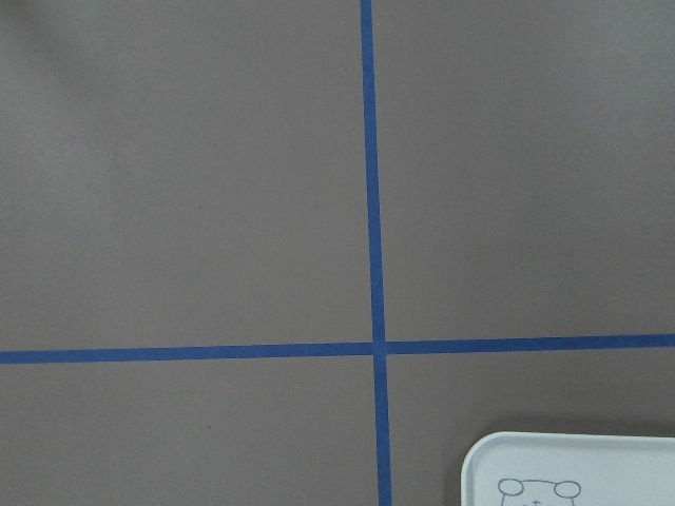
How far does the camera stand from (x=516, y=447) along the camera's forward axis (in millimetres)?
366

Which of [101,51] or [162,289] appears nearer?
[162,289]

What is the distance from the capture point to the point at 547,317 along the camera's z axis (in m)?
0.383

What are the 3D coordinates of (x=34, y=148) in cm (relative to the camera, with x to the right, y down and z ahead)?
(-26.3, -9.4, 42.4)

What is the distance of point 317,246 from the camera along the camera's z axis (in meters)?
0.400

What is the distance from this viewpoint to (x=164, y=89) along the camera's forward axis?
0.427 meters

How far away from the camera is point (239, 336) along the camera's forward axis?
391 mm

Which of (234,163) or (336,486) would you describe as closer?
(336,486)

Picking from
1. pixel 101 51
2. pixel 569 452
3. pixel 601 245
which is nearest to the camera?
pixel 569 452

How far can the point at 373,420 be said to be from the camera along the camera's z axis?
0.377m

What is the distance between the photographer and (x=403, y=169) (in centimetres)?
40.7

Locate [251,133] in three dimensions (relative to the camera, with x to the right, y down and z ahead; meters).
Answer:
(-0.074, -0.104, 0.417)

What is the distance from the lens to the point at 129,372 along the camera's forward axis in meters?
0.391

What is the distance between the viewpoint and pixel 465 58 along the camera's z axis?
1.378 feet

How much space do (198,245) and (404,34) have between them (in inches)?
9.96

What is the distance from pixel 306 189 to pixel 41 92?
253mm

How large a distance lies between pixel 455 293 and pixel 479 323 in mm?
29

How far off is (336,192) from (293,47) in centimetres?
13.6

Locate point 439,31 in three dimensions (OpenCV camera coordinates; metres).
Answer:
(0.088, -0.195, 0.425)

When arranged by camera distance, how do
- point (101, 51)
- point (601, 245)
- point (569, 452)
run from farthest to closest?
point (101, 51), point (601, 245), point (569, 452)

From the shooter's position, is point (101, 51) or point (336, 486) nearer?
point (336, 486)

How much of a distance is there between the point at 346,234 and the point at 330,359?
0.332ft

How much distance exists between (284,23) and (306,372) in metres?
0.301
